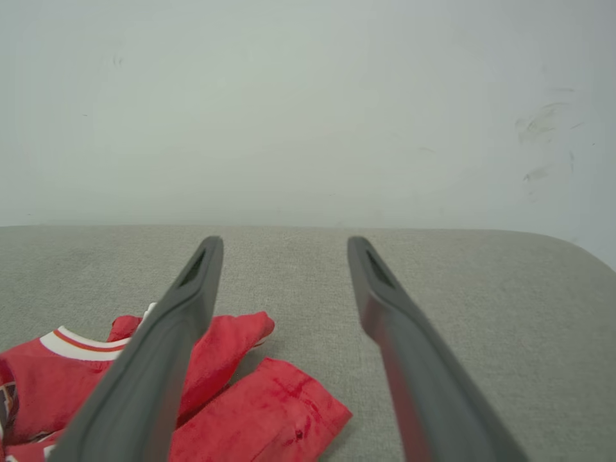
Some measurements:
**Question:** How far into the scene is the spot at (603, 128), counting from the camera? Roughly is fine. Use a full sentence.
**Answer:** Relative to the camera, the spot at (603, 128) sits at a depth of 22 inches.

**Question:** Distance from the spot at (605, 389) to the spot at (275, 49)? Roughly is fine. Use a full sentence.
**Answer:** The spot at (275, 49) and the spot at (605, 389) are 23 inches apart.

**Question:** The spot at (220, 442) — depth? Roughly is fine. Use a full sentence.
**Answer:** Judging by eye, the spot at (220, 442) is 7 inches from the camera.

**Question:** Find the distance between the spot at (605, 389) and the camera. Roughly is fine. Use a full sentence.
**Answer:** Measured from the camera, the spot at (605, 389) is 10 inches away.

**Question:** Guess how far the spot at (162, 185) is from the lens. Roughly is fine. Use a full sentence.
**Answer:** The spot at (162, 185) lies at roughly 25 inches from the camera.

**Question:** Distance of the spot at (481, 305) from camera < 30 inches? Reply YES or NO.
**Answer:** YES

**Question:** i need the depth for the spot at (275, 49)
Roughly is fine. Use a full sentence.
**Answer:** From the viewpoint of this photo, the spot at (275, 49) is 20 inches away.

